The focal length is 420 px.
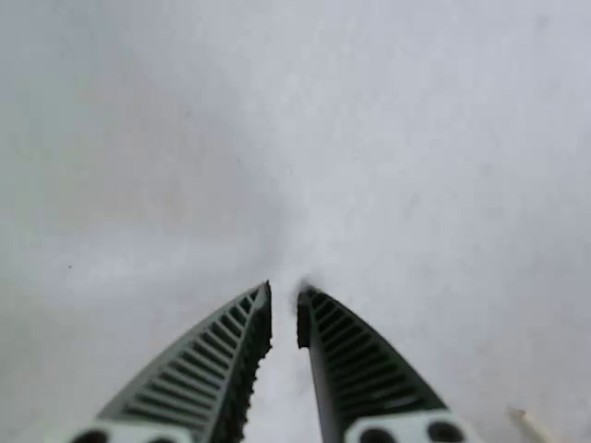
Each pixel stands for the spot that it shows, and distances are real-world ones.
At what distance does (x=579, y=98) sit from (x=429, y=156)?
0.06 meters

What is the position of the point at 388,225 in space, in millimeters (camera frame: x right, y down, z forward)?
(33, 1, 150)

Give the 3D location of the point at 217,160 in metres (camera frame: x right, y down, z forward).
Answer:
(-0.027, -0.021, 0.145)

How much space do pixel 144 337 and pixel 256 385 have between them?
0.143 ft

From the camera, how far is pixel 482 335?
0.16 meters

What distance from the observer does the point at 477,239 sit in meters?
0.15

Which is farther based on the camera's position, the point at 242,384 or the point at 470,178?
the point at 470,178

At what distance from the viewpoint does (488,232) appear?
15.2 cm

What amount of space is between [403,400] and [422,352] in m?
0.08

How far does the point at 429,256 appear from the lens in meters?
0.15

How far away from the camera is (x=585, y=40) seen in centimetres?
14.8

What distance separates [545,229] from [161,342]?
0.14m

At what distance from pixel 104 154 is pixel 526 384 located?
0.574 feet

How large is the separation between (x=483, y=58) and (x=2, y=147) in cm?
16.7

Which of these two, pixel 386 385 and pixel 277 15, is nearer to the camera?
pixel 386 385

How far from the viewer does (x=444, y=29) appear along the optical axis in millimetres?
145

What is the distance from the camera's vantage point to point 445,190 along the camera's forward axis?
0.15 metres

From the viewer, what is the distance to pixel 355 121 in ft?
0.48

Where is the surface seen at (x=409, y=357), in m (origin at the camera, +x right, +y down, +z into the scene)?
(0.042, 0.050, 0.155)

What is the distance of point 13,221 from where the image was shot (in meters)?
0.14

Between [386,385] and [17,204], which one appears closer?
[386,385]
